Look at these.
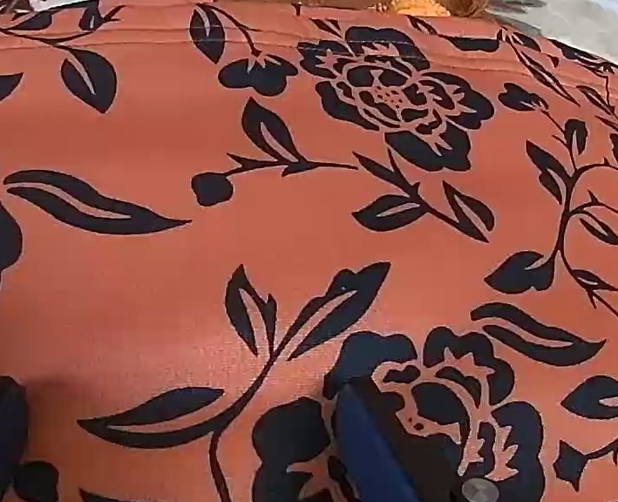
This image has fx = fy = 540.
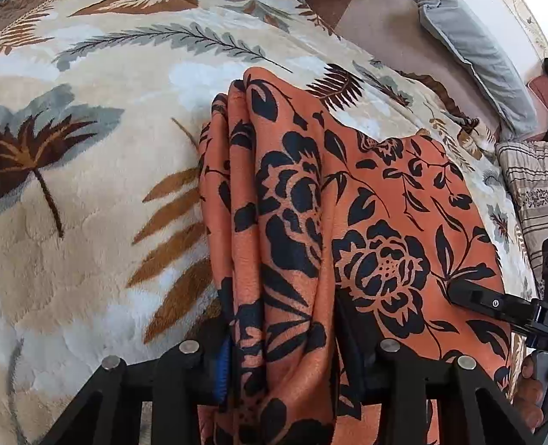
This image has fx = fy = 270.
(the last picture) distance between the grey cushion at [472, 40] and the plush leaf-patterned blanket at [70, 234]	730mm
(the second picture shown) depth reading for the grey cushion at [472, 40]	361mm
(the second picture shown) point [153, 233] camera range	121mm
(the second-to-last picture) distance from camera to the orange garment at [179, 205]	140mm
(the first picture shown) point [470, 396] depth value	136mm
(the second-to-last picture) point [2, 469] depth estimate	84mm
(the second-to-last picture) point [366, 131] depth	174mm
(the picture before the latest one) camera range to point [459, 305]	148mm
